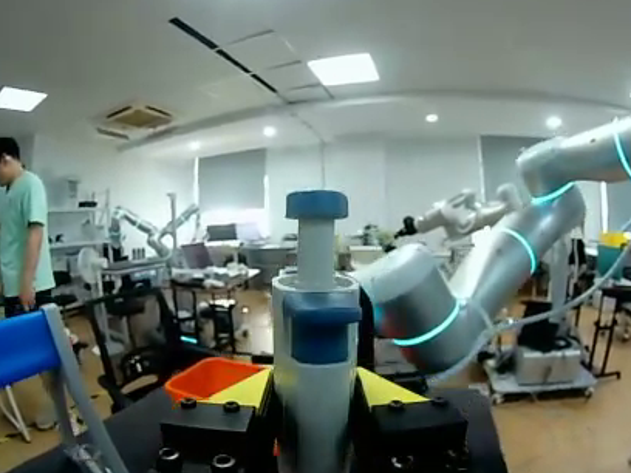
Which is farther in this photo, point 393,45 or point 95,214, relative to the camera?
point 95,214

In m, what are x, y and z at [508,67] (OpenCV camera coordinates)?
(1.923, -1.714, 2.556)

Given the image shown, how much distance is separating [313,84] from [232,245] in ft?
10.997

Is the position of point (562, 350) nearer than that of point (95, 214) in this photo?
Yes

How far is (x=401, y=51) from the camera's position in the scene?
256.2cm

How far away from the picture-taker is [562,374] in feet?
4.950

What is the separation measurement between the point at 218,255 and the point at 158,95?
3.276 m

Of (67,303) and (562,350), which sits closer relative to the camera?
(562,350)

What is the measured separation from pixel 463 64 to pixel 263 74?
198.4 centimetres

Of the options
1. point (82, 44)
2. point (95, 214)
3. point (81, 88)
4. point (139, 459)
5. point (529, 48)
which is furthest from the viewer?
point (95, 214)

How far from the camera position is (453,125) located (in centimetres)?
438.7

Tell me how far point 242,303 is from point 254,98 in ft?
8.936

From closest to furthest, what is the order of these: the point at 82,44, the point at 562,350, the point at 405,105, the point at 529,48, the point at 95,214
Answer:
the point at 562,350
the point at 82,44
the point at 529,48
the point at 405,105
the point at 95,214

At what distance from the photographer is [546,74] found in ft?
8.153

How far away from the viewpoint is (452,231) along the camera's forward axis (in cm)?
164.9

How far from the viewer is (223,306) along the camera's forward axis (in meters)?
2.678

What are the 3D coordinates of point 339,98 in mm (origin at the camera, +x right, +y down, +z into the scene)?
(288, -1653, 3673)

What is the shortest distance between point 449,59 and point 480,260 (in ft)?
9.762

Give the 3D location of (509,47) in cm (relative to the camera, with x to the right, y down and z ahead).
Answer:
(170.9, -169.0, 216.9)

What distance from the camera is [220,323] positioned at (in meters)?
2.829

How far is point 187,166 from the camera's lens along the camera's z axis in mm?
6299

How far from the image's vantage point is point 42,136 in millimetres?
3269

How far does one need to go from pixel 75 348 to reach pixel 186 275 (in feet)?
4.308
